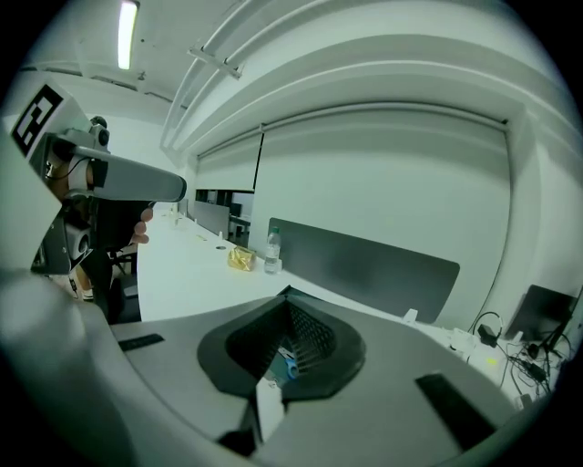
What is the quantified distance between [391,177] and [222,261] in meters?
0.990

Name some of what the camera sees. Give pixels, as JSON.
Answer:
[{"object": "scissors", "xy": [290, 367]}]

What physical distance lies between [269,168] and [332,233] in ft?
2.803

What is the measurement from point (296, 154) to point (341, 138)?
1.102 ft

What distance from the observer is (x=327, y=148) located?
78.9 cm

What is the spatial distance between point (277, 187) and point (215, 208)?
55.4cm

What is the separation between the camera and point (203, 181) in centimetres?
196.9

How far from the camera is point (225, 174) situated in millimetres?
1525

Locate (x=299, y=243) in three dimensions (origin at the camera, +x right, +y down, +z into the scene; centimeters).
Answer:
(3.9, 5.9, 61.8)

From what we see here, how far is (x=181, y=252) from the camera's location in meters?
0.653

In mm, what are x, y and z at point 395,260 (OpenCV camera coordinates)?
(356, 103, 393)

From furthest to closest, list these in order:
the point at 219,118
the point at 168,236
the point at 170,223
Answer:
the point at 219,118 > the point at 170,223 > the point at 168,236

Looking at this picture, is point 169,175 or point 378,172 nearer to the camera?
point 169,175

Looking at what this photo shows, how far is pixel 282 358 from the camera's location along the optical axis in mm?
249

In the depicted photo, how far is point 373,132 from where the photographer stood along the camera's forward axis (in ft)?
2.019

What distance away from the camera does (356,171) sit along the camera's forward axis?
698 mm

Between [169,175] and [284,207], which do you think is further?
[284,207]

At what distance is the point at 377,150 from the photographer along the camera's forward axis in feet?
2.028
